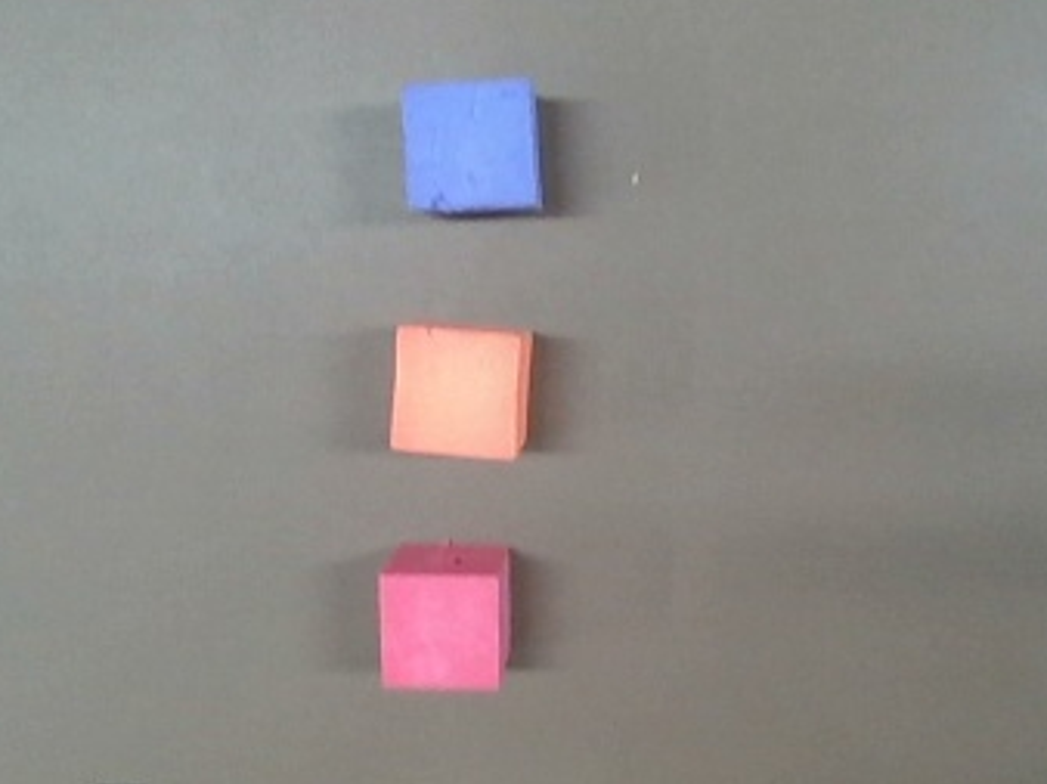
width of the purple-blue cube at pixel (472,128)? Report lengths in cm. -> roughly 6.1cm
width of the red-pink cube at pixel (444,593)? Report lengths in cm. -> roughly 6.4cm
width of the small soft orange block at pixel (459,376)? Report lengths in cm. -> roughly 6.5cm
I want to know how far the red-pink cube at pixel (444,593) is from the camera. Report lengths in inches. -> About 23.5in from the camera.
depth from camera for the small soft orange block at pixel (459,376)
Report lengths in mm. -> Its depth is about 586mm.
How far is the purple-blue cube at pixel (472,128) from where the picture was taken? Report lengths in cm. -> Maybe 56.6cm.
